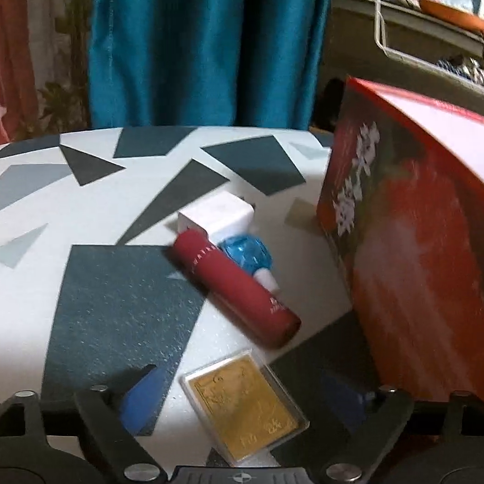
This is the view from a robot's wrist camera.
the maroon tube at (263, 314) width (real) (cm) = 2.3
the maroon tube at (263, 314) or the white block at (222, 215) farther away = white block
